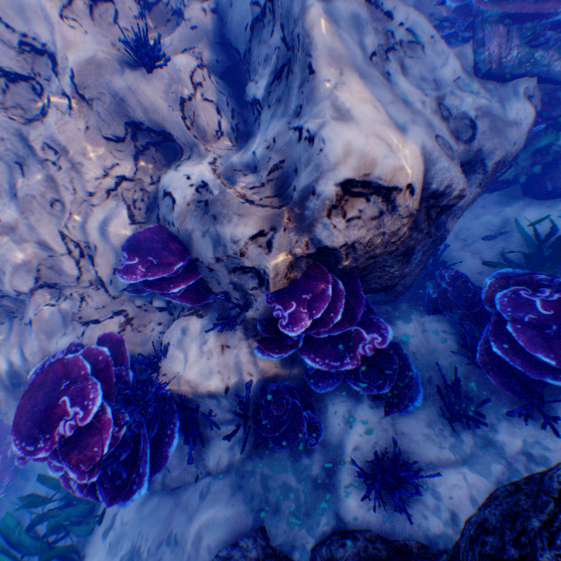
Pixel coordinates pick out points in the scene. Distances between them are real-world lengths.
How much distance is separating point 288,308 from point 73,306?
3.16 metres

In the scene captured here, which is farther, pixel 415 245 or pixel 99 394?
pixel 415 245

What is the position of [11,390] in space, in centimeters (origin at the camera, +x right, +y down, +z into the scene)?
(-415, 170, 433)

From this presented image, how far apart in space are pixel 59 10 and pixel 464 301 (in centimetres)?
637

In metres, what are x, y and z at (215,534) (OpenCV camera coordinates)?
(-0.66, 2.56, 2.83)

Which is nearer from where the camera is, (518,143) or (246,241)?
(246,241)

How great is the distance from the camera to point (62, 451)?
2736 millimetres

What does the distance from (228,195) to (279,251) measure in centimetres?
94

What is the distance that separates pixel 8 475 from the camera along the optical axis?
5.75 meters

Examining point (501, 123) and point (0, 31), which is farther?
point (501, 123)

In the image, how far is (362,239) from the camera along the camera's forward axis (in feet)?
9.59

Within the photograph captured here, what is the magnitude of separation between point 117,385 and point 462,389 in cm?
405

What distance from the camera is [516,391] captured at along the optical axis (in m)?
3.01

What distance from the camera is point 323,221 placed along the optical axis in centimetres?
279

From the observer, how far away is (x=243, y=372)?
11.3 feet

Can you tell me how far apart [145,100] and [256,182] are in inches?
70.0

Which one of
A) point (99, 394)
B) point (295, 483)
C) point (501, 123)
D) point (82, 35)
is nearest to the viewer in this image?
point (99, 394)

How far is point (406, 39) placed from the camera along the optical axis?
12.5ft

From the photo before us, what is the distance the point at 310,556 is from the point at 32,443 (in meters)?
2.71

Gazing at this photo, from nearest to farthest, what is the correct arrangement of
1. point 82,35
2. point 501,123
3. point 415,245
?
point 415,245, point 82,35, point 501,123

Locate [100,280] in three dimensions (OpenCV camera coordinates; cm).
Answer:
(-260, 1, 405)

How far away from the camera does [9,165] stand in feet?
11.9

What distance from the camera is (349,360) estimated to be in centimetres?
313
